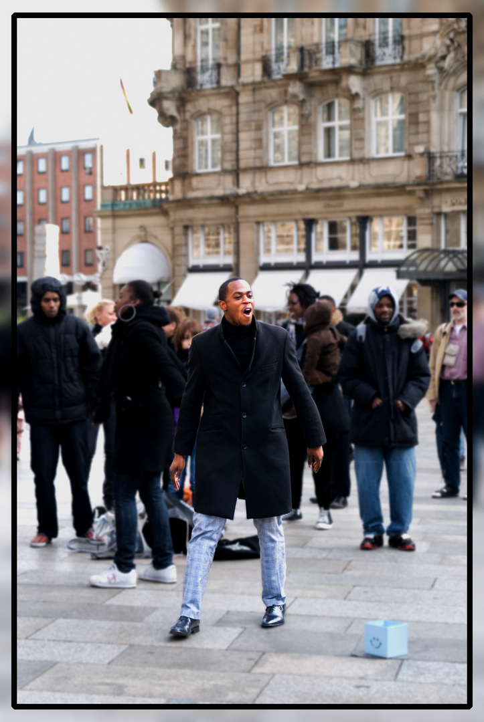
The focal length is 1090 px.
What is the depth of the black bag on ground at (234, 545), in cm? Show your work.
Edges: (215, 550), (259, 546)
True span ≈ 33.8 cm
Span in pixels = sqrt((259 - 215)^2 + (550 - 546)^2) = 44 px
Distance from the camera = focal length * true span / span in pixels = 1090 * 33.8 / 44 = 837.3 cm
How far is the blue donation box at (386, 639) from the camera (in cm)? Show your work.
Edges: (364, 639), (407, 639)
True span ≈ 23.2 cm
Span in pixels = 407 - 364 = 43 px
Distance from the camera = focal length * true span / span in pixels = 1090 * 23.2 / 43 = 588.1 cm
